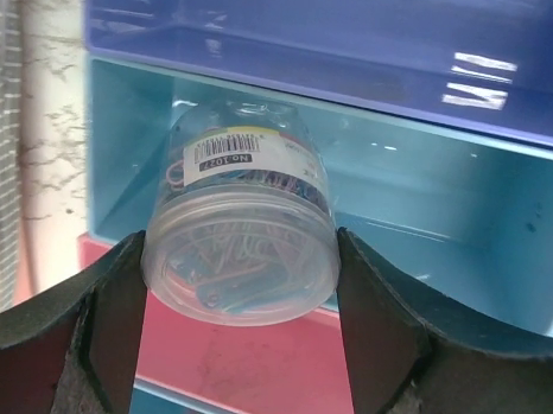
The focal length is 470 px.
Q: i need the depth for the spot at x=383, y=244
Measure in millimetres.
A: approximately 208 millimetres
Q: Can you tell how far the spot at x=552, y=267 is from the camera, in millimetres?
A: approximately 154 millimetres
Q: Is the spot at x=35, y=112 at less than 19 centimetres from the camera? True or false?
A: false
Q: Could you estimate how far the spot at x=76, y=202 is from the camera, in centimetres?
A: approximately 27 centimetres
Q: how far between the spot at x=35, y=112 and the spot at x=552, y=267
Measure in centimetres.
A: approximately 25 centimetres
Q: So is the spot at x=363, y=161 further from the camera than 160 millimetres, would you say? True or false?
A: true
